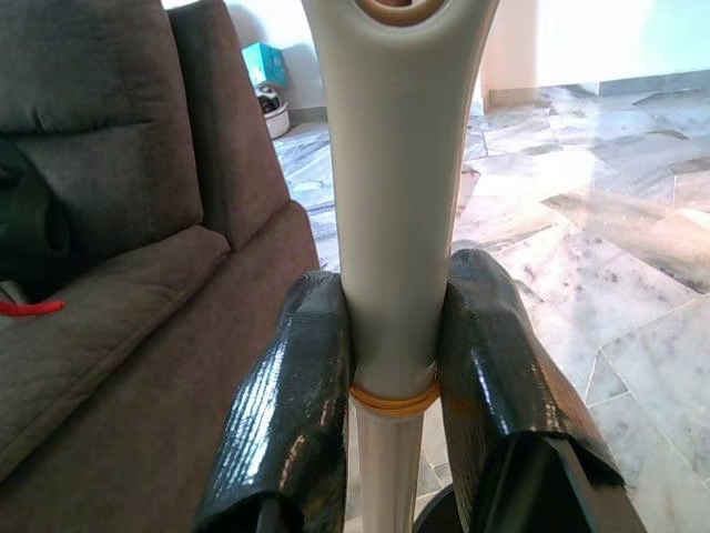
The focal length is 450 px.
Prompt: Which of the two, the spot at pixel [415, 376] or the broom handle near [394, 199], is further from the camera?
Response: the spot at pixel [415, 376]

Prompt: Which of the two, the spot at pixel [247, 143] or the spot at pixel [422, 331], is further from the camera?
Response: the spot at pixel [247, 143]

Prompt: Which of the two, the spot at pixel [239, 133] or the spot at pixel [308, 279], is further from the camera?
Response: the spot at pixel [239, 133]

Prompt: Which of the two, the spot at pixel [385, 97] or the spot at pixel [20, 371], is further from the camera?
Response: the spot at pixel [20, 371]

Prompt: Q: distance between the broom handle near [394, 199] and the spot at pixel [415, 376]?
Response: 4.2cm

